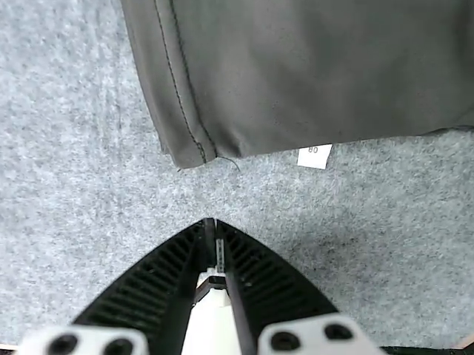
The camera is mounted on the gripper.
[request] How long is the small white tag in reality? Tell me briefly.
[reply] close to 16 millimetres
